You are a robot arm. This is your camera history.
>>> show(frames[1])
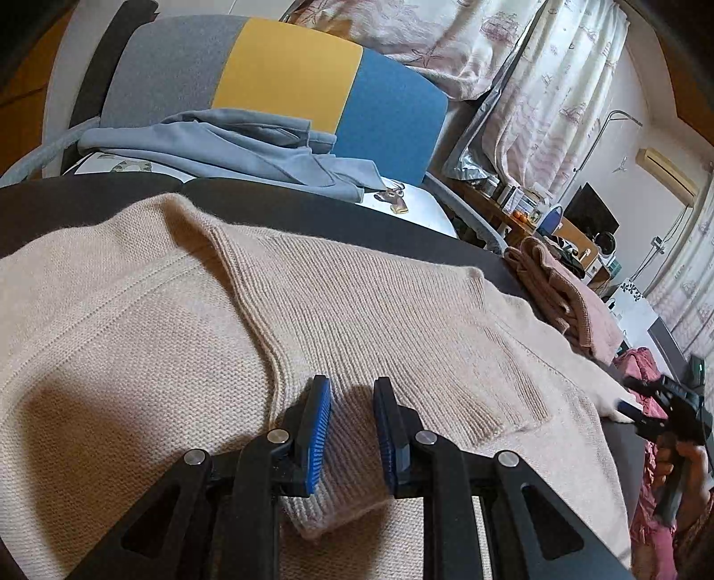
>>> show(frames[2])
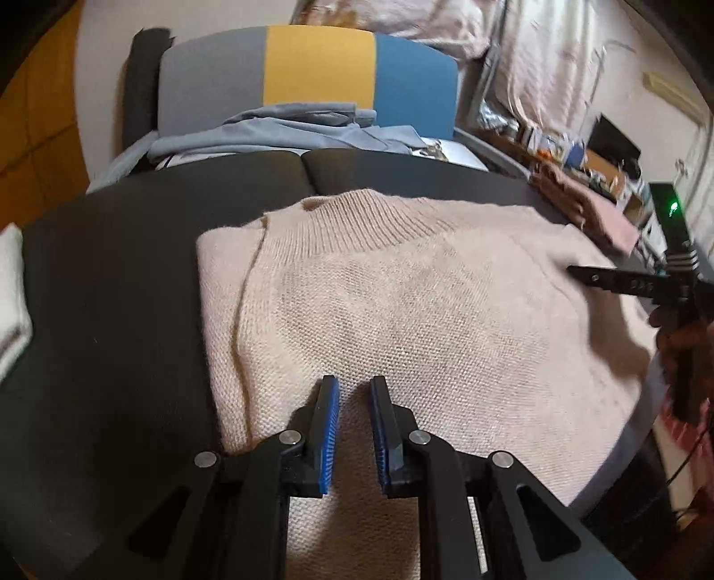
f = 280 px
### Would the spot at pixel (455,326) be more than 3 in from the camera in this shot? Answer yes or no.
yes

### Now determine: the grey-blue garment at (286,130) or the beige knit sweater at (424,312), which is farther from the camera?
the grey-blue garment

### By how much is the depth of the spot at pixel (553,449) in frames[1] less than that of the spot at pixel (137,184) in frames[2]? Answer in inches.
6 in

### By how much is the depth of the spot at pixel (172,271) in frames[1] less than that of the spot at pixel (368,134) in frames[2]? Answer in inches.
23 in

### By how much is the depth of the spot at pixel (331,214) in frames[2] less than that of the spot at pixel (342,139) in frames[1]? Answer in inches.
20 in

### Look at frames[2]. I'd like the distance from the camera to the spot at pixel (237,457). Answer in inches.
3 in

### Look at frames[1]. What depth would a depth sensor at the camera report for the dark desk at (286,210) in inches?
10 in

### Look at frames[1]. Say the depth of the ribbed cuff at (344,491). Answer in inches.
4 in

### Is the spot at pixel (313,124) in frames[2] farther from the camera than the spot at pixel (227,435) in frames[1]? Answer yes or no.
yes

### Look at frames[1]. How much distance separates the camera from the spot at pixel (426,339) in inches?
7 in

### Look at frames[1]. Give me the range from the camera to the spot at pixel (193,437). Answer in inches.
3 in

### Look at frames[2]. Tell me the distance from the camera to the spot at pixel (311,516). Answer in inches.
3 in

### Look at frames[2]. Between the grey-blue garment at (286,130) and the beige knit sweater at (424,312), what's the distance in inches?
29 in

